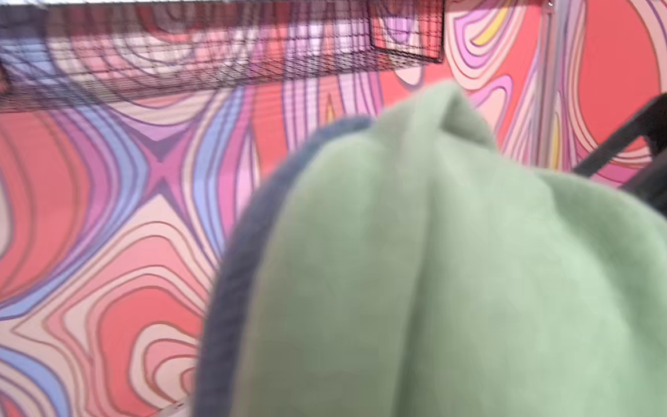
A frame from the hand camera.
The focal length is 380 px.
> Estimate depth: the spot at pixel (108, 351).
Around 0.529 meters.
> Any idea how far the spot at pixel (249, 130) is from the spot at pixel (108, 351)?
Around 0.305 meters.
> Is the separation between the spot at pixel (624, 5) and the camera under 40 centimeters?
No.
